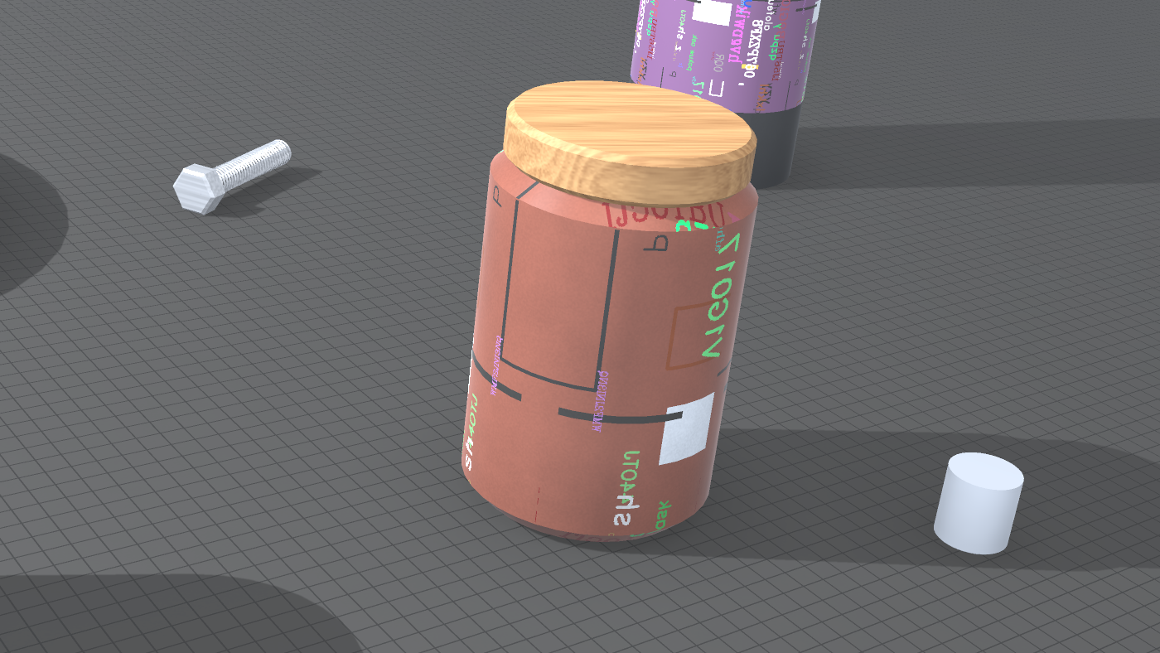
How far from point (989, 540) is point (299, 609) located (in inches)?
8.73

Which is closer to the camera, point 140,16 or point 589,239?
point 589,239

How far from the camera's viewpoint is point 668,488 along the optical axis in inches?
20.78

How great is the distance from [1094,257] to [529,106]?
404 millimetres

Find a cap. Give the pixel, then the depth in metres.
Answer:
[978, 503], 0.547 metres

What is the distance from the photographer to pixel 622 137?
0.49 metres

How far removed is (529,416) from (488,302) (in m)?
0.04

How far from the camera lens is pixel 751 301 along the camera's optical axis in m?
0.72

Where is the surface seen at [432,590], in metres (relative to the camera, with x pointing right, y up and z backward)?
(-0.043, -0.077, -0.500)

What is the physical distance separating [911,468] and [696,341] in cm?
13.3

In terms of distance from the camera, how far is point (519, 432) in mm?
520

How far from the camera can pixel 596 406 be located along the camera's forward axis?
0.51m

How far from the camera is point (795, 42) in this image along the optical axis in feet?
2.71

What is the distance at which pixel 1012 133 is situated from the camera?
99.2cm

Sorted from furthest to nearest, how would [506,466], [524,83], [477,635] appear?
[524,83]
[506,466]
[477,635]

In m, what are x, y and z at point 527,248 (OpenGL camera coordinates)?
(-0.015, 0.023, -0.498)

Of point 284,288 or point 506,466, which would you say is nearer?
point 506,466

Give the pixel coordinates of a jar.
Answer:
(607, 307)

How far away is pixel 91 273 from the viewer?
2.203 feet
